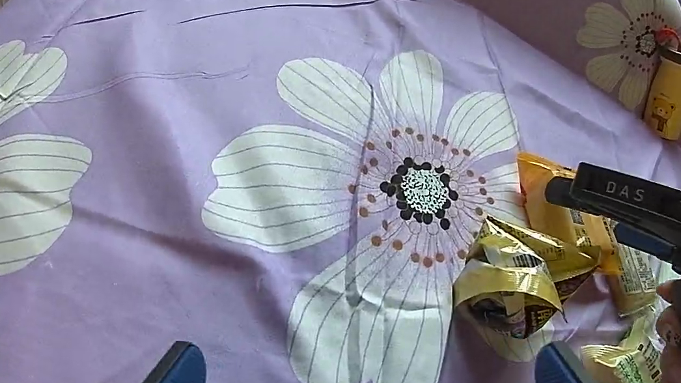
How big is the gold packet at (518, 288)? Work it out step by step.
Real span ≈ 5.7 cm
Edge pixels: (500, 332), (542, 233)
Span in the image = √((542 - 500)² + (332 - 233)²) = 108 px
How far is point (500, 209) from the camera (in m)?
0.266
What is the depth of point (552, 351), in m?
0.102
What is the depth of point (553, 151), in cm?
32.5
